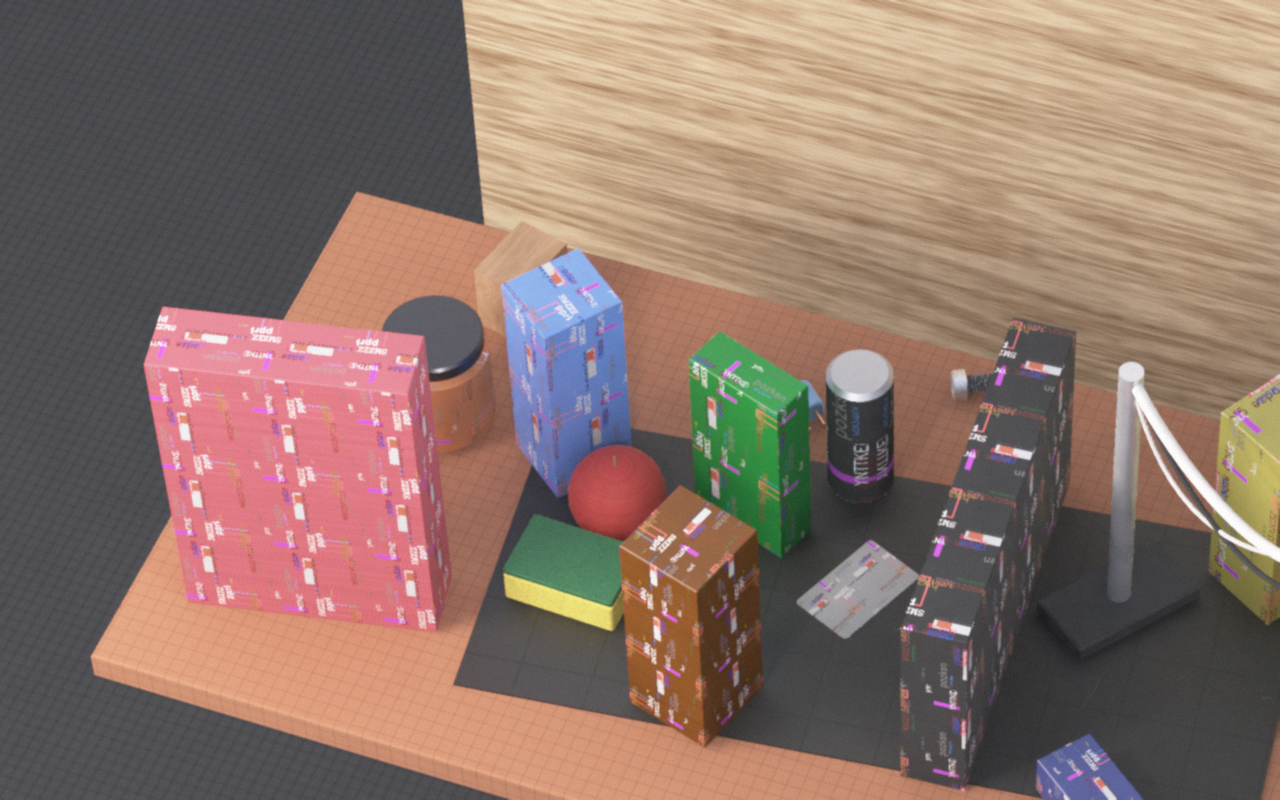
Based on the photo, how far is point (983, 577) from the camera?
354.3 cm

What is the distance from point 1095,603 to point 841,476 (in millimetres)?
228

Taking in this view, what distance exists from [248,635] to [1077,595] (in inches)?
25.55

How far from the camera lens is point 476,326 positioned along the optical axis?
3.83 meters

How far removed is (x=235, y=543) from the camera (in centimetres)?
372.3

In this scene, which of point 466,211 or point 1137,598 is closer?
point 1137,598

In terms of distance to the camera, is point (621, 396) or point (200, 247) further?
point (200, 247)

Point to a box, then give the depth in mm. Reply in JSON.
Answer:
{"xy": [301, 467], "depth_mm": 3634}

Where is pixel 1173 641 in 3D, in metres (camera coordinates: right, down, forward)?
(0.414, 0.187, 3.728)

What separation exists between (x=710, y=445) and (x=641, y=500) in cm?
6.9

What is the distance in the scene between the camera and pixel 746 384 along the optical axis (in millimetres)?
3681

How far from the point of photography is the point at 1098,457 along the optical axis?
12.639 feet

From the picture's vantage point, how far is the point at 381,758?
3718mm

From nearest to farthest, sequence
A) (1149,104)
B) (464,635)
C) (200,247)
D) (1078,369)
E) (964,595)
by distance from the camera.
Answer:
(964,595) → (464,635) → (1149,104) → (1078,369) → (200,247)

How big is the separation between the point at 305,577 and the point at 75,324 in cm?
133.7

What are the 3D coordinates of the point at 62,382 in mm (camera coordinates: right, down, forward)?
(-597, -18, 4967)

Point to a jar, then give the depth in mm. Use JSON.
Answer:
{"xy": [452, 366], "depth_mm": 3808}

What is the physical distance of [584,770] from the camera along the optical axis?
3.67 meters

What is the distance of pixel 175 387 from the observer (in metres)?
3.59
